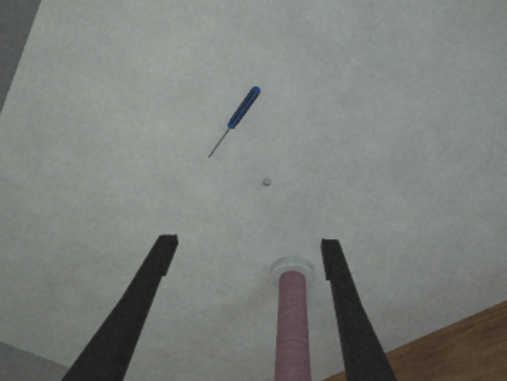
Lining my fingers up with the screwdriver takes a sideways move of 0.04m to the left.
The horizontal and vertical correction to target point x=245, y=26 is 0.02m to the left and 0.07m up.
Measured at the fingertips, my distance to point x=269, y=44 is 0.29m.
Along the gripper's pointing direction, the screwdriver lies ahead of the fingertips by 0.27m.
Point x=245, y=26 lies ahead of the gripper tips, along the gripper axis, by 0.28m.
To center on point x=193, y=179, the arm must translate left.
